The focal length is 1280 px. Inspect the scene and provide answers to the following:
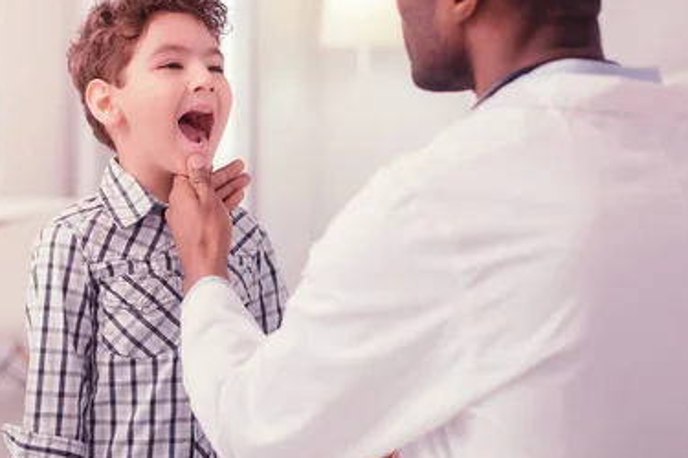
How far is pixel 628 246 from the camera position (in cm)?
86

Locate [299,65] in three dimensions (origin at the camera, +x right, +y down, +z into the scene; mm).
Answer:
(-131, -488, 3788)

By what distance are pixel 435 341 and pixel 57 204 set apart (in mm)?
3647

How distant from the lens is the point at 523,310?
2.84 ft

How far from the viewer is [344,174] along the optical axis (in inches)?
169

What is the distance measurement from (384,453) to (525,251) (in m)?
0.18

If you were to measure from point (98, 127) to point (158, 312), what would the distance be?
10.0 inches

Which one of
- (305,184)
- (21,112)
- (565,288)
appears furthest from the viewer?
(21,112)

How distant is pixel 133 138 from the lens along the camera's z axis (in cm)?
132

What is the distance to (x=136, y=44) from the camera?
1.30 metres

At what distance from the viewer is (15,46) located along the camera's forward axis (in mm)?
4929

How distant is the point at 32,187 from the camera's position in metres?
5.08

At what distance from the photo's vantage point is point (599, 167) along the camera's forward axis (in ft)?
2.88

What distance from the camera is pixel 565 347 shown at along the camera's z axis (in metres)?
0.86

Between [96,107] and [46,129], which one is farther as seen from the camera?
[46,129]

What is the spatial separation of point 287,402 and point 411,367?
0.09 m

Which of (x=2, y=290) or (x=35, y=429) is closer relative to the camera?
(x=35, y=429)

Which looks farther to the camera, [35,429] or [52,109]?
[52,109]

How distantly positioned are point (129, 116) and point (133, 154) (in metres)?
0.05

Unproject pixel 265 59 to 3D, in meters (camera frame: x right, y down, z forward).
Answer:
(-0.23, -0.49, 3.68)

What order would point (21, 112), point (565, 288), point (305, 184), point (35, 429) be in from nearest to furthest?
point (565, 288) < point (35, 429) < point (305, 184) < point (21, 112)

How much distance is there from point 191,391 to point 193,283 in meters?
0.13

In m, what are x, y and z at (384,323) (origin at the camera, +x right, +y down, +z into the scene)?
(0.03, 0.07, 0.89)
